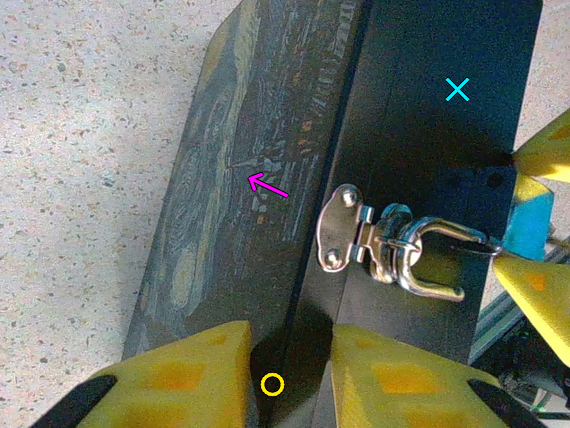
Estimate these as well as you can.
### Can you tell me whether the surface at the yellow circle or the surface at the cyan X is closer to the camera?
The surface at the yellow circle.

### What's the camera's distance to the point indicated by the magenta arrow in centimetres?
11.9 cm.

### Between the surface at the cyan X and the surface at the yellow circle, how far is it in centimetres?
10.6 cm.

